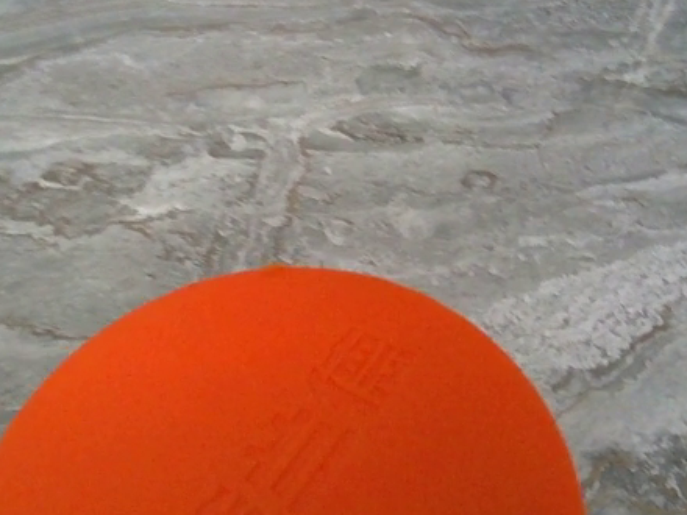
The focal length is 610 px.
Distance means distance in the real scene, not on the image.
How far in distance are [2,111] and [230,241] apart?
15.2cm

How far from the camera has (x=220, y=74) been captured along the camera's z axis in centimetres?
30.5

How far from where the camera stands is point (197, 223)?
0.243m

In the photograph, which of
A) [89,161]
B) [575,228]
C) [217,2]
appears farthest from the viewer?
[217,2]

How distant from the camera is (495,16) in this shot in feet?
1.080

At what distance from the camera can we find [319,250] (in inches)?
9.18

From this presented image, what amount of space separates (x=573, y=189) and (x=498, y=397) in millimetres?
211

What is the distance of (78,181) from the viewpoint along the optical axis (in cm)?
26.0

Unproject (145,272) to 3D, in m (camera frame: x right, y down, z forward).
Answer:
(-0.075, 0.006, 0.228)

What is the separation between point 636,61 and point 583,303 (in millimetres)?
147

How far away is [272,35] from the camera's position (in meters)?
0.326

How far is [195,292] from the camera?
0.060m

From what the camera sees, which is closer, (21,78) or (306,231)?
(306,231)

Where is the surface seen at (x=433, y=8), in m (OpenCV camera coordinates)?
(0.047, -0.131, 0.336)

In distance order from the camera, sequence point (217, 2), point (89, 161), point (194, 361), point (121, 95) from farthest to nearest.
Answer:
1. point (217, 2)
2. point (121, 95)
3. point (89, 161)
4. point (194, 361)

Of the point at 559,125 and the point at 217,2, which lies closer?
the point at 559,125

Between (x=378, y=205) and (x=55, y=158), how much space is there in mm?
148

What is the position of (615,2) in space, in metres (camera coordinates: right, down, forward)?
(0.140, -0.131, 0.334)

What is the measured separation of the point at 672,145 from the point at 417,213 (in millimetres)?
112

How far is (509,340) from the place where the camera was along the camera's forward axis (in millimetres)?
207

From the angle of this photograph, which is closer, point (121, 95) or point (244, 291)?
point (244, 291)

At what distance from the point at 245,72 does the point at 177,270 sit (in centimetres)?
12.5

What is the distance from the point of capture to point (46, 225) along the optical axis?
244 millimetres
